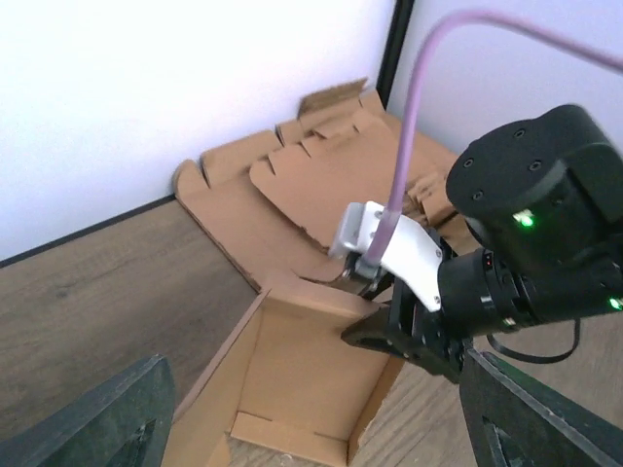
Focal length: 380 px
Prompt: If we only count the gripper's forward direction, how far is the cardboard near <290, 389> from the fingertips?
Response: about 21.3 cm

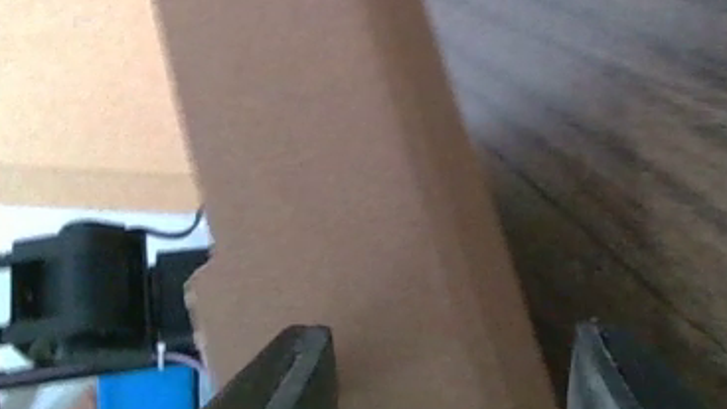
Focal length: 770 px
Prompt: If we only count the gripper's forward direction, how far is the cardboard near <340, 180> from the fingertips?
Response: about 2.5 cm

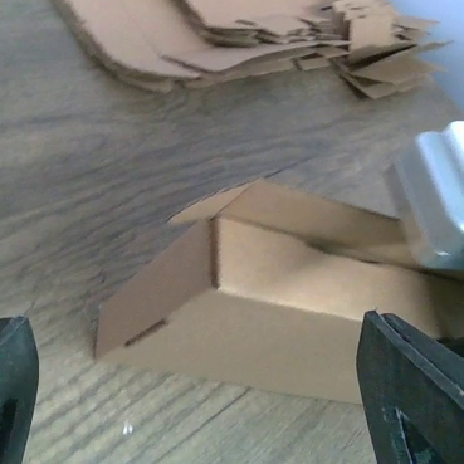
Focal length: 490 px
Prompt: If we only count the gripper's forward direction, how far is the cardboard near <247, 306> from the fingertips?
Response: about 7.6 cm

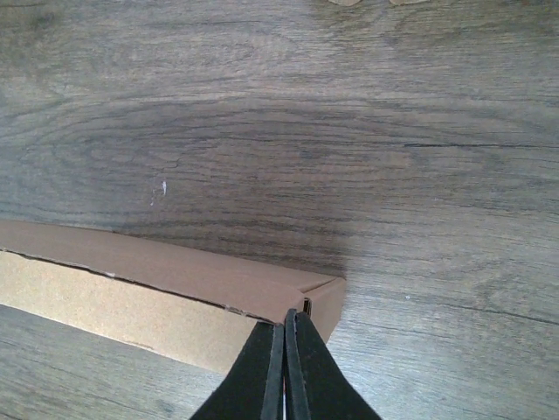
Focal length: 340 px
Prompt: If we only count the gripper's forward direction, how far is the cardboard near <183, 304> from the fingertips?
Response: about 1.3 cm

